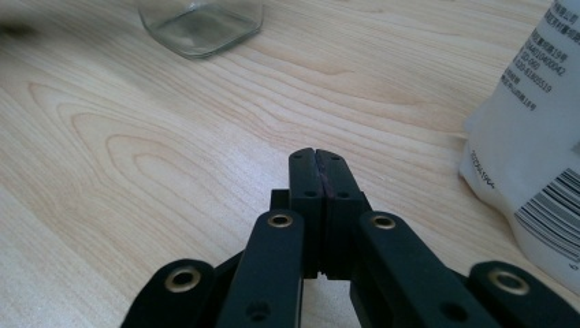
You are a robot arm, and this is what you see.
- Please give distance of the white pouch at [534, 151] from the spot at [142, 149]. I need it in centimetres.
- approximately 16.5 cm
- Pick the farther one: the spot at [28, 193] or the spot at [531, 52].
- the spot at [28, 193]
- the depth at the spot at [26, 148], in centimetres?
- approximately 14.9 cm
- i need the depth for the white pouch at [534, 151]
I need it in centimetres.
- approximately 10.0 cm
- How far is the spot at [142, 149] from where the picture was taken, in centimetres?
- approximately 15.0 cm
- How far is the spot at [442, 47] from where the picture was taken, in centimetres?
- approximately 22.2 cm
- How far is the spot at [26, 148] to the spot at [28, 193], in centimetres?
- approximately 3.0 cm
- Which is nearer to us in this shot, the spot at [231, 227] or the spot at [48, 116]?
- the spot at [231, 227]
